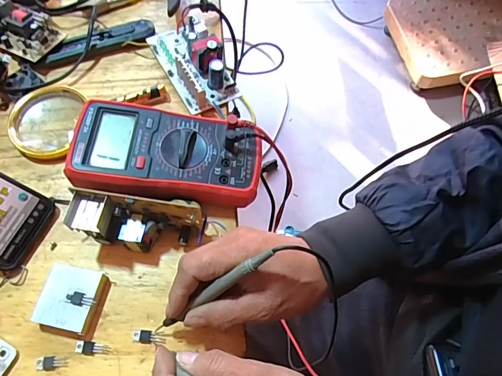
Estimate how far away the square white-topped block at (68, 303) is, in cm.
35.4
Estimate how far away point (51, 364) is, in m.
0.34
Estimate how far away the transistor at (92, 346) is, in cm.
34.5
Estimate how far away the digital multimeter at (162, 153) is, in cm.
39.0
